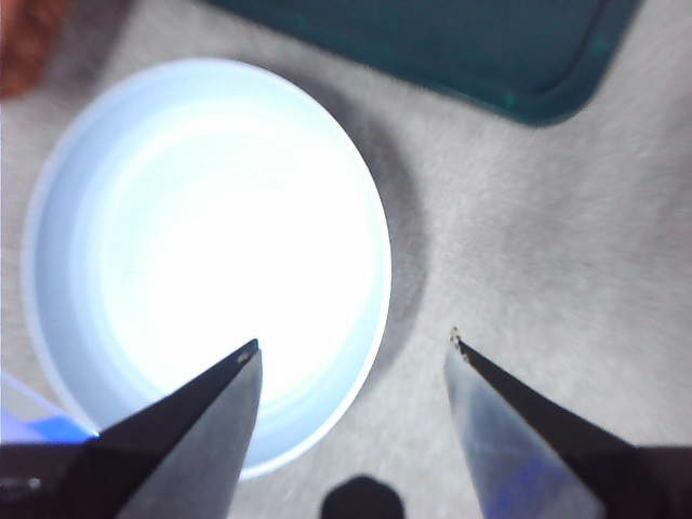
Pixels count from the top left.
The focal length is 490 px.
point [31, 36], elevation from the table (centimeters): 3.3
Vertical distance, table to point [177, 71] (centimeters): 2.2
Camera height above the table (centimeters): 23.0
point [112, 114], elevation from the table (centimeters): 1.6
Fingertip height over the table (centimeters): 10.1
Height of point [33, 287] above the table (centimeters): 2.8
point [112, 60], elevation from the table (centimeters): 0.0
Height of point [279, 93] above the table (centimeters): 1.5
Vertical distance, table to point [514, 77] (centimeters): 0.0
